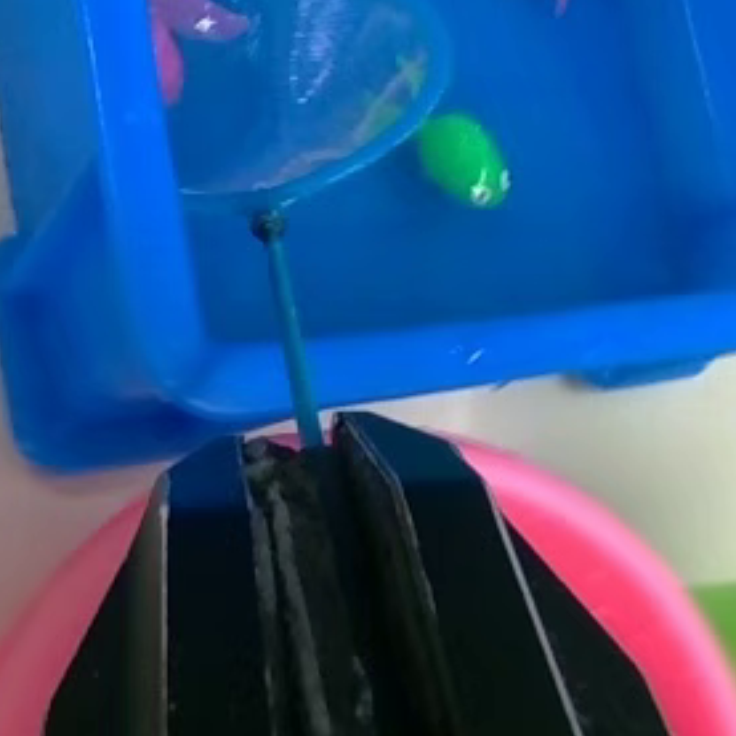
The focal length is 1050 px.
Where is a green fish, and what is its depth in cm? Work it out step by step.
Pixel: (458, 150)
Edges: (438, 188), (491, 136)
Size in pixels = sqrt((491 - 438)**2 + (188 - 136)**2) = 74 px
Physical size ~ 1.7 cm
Depth = focal length * physical size / size in pixels = 1050 * 1.7 / 74 = 24.1 cm
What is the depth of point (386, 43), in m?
0.174
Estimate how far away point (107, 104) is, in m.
0.148
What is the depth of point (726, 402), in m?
0.277
